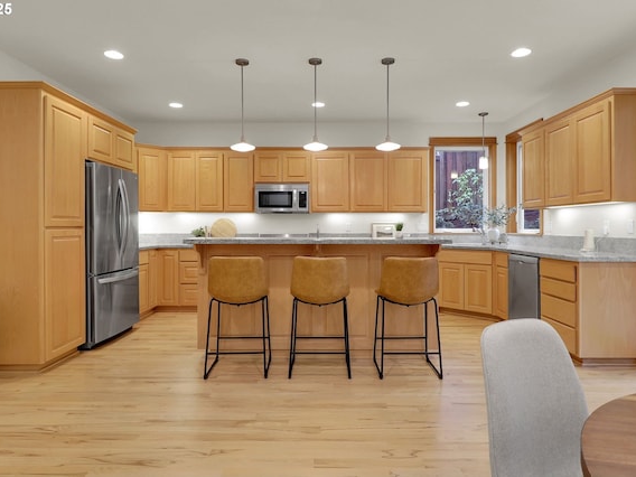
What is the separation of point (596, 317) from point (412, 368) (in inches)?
61.4

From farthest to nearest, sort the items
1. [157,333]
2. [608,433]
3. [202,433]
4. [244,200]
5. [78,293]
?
[244,200] > [157,333] > [78,293] > [202,433] > [608,433]

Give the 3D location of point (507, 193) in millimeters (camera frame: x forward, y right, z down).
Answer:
(6055, 2757, -658)

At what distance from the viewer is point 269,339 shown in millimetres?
3489

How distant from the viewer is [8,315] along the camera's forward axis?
3270 millimetres

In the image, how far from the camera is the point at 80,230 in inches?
149

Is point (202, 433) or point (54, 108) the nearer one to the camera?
point (202, 433)

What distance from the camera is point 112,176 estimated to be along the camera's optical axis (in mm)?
4182

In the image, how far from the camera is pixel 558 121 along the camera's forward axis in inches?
163

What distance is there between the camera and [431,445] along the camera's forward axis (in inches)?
88.1

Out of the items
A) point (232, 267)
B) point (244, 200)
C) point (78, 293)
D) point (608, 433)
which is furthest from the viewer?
point (244, 200)

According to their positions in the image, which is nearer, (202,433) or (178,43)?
(202,433)

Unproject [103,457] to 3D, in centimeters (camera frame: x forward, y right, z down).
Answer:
(212, -109, 111)

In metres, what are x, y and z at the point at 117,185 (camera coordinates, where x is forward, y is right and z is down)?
(4.26, -2.05, -0.54)

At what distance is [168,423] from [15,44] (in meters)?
3.46

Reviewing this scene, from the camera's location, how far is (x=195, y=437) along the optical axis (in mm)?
2330

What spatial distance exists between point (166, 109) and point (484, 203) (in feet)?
15.6

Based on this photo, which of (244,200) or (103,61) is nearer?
(103,61)

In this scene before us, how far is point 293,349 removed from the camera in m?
3.41

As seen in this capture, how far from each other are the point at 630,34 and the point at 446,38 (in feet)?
4.84

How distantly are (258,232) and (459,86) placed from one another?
343 centimetres

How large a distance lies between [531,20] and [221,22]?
240cm

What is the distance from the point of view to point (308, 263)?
317cm
